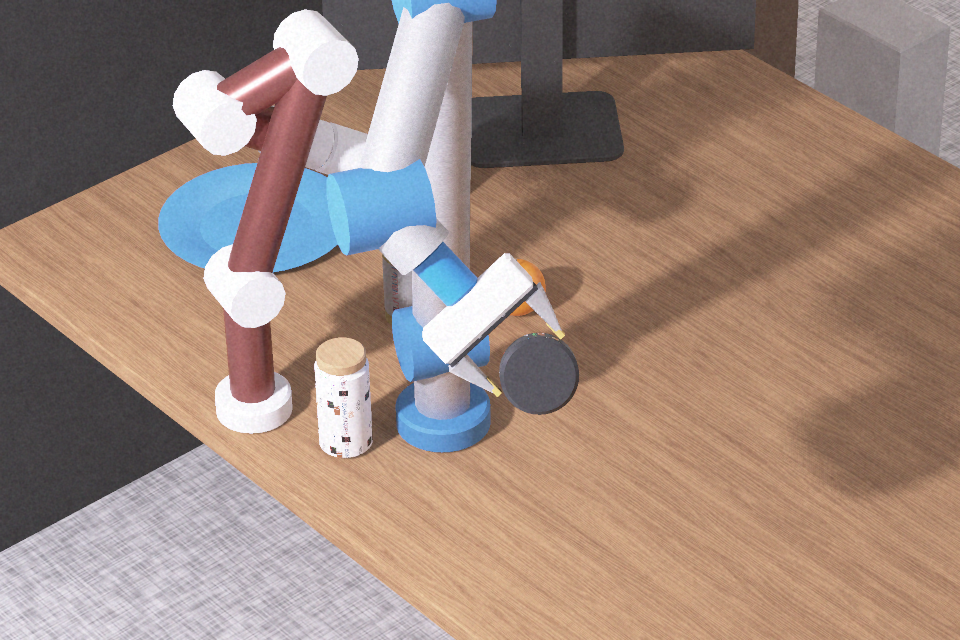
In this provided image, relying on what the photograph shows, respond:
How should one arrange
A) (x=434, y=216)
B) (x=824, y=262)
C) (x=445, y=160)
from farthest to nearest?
(x=824, y=262), (x=445, y=160), (x=434, y=216)

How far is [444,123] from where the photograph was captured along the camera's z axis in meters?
3.339

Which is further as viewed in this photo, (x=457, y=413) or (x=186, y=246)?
(x=186, y=246)

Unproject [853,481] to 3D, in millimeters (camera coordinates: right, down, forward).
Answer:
(446, 193, 3579)

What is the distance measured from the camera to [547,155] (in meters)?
4.132

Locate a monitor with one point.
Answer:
(541,47)

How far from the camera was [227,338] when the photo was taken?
362.1 cm

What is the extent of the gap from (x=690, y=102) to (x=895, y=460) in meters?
0.825

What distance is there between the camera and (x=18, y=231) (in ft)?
13.211

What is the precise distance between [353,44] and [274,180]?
2.056 feet

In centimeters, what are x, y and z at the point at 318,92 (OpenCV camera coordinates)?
(-18.5, -26.1, 344.0)

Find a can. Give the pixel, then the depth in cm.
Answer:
(539, 373), 320.8 cm

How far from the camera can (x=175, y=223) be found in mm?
4013

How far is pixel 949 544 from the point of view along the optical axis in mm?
3486

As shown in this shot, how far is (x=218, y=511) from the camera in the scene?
14.957 ft

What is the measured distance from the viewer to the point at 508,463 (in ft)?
11.871

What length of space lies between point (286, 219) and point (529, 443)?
0.409 m

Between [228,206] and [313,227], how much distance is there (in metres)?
0.129

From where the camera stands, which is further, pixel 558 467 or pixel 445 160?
pixel 558 467
